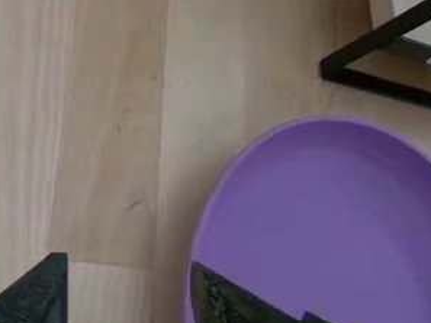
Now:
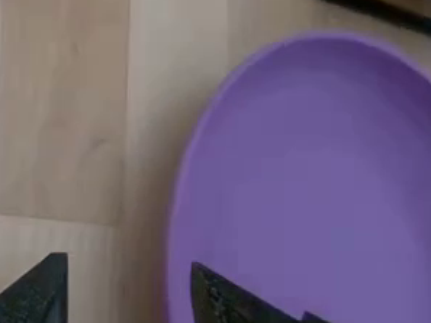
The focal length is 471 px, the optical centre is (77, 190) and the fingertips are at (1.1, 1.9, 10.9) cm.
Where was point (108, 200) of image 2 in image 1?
[141, 249]
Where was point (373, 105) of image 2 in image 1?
[373, 174]
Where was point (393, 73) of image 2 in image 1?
[390, 148]
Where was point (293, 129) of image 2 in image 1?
[300, 194]
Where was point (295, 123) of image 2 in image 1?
[301, 189]
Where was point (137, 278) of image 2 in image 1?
[163, 312]
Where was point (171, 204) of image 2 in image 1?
[192, 250]
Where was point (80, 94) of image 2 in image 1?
[121, 164]
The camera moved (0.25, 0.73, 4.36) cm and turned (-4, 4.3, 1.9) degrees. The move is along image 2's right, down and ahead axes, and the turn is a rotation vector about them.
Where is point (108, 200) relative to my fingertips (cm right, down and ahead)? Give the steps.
Same point in image 1: (141, 249)
Lens distortion: small, but the shift is too small to rely on once the turn is undone
Depth by eye ≈ 15.8 cm
Right of the camera = (x - centre x) · depth / focal length = (108 - 77) · 15.8 / 471 = 1.0 cm
Down from the camera = (y - centre y) · depth / focal length = (200 - 190) · 15.8 / 471 = 0.3 cm
Offset = (right, down, depth) - fingertips = (1.0, 0.3, 15.8) - (1.1, 1.9, 10.9) = (-0.1, -1.6, 4.9) cm
Would closing now pinch that exact spot? no
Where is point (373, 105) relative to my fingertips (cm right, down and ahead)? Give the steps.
Same point in image 1: (373, 174)
Lens distortion: small
With the camera's turn undone = (373, 174) rotated by (4, -4.3, -1.9) degrees = (326, 133)
Parallax in x = 326 - 373 = -47 px
Pixels from centre = 326 - 77 = 249 px
Depth = (focal length · move right - pixels from centre · move ahead) / parallax = (471 · 0.25 - 249 · 4.36) / (-47) = (117.75 - 1085.64) / (-47) = -967.89 / (-47) = 20.6 cm
Right of the camera ≈ 13.1 cm
Down from the camera ≈ -3.8 cm
Offset = (right, down, depth) - fingertips = (13.1, -3.8, 20.6) - (1.1, 1.9, 10.9) = (12.0, -5.7, 9.7) cm
Would closing now pinch that exact spot? no
